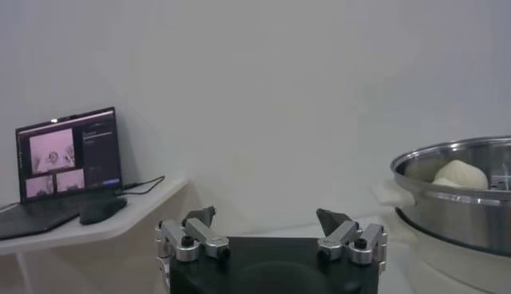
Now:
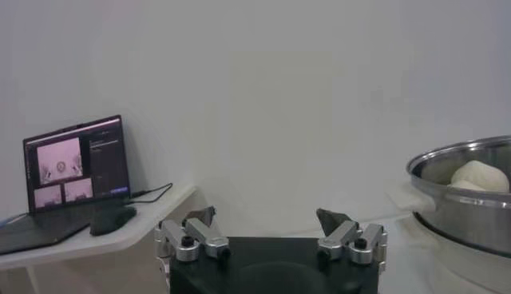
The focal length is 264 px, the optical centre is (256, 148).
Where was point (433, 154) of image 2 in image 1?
[417, 153]
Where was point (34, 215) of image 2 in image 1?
[25, 204]
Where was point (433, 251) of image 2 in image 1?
[412, 245]
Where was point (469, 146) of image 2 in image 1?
[451, 146]
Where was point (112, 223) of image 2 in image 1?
[102, 213]
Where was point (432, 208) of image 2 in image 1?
[411, 204]
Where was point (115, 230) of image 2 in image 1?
[104, 220]
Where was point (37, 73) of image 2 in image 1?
[32, 62]
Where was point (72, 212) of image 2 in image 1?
[63, 202]
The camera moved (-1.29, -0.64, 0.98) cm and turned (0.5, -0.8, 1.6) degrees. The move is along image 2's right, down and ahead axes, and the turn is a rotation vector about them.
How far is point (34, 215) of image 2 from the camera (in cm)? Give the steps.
Match in image 1: (25, 204)
Lens distortion: small
With the camera's turn undone = (25, 204) rotated by (-0.5, 0.8, -1.6) degrees = (33, 212)
Disparity in y = 212 - 215 = -3 px, too small to triangulate
Depth ~ 79.8 cm
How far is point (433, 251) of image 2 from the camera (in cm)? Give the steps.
Match in image 1: (412, 245)
Lens distortion: small
With the camera's turn undone = (412, 245) rotated by (-0.5, 0.8, -1.6) degrees = (420, 244)
Disparity in x = 420 - 433 = -13 px
Pixels from centre = 420 - 256 = 164 px
Depth = (focal length * move right - pixels from centre * move ahead) / disparity = (264 * (-1.29) - 164 * 0.98) / (-13) = (-340.56 - 160.72) / (-13) = -501.28 / (-13) = 38.6 cm
